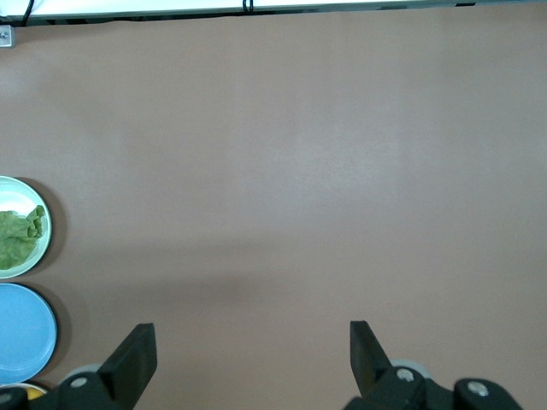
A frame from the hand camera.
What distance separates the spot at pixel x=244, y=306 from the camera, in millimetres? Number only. 636
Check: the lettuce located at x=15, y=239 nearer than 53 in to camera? Yes.
